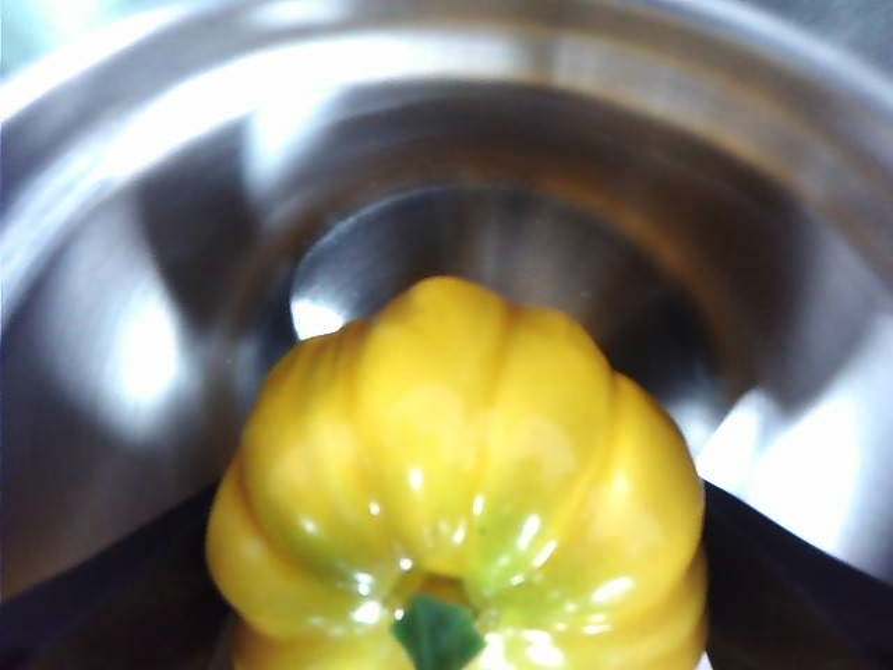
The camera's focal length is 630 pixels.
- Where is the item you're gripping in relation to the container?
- Above or inside it
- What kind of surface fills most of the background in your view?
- Shiny, reflective curved metal
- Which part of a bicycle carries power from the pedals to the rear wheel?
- The chain
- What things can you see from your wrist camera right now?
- I can see a shiny yellow ribbed vegetable with a green stem, a round shiny metal container, and my dark gripper fingers.
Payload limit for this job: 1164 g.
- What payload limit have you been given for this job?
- My payload limit for this job is 1164 g.
